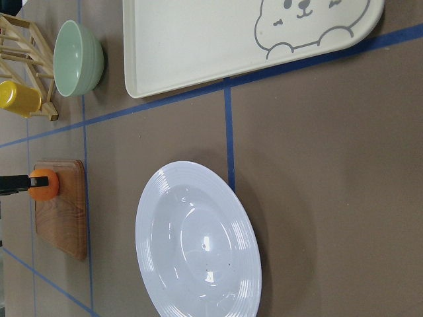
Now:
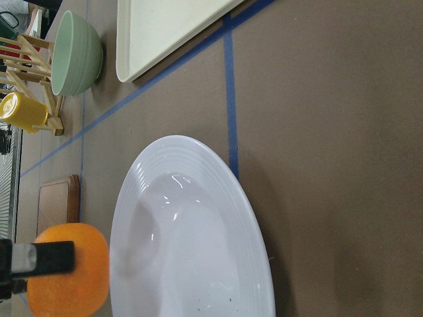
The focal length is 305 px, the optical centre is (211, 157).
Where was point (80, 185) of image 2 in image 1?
[85, 170]
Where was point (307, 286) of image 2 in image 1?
[276, 257]
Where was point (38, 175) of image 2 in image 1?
[25, 150]
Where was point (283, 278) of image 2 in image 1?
[262, 252]
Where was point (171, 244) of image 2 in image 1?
[184, 228]
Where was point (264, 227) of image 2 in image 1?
[252, 222]
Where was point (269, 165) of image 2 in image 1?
[255, 186]
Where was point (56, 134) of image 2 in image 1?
[52, 119]
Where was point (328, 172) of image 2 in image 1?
[290, 196]
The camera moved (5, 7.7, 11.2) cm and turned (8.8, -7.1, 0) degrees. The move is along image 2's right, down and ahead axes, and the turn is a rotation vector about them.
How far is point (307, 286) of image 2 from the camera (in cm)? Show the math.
Match in image 1: (276, 257)
Lens distortion: small
Corrected for the turn = (276, 257) rotated by (-8.8, 7.1, 0) degrees = (323, 317)
Parallax in y = 317 − 286 = 31 px
Pixels from centre = 317 − 157 = 160 px
Depth = (focal length × move down − pixels from centre × move ahead) ÷ parallax = (305 × 7.7 − 160 × 11.2) ÷ 31 = (2348.5 − 1792) ÷ 31 = 556.5 ÷ 31 = 18.0 cm
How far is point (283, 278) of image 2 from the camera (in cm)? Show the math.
Match in image 1: (262, 252)
Lens distortion: small
Corrected for the turn = (262, 252) rotated by (-8.8, 7.1, 0) degrees = (307, 310)
Parallax in y = 310 − 278 = 32 px
Pixels from centre = 310 − 157 = 153 px
Depth = (focal length × move down − pixels from centre × move ahead) ÷ parallax = (305 × 7.7 − 153 × 11.2) ÷ 32 = (2348.5 − 1713.6) ÷ 32 = 634.9 ÷ 32 = 19.8 cm
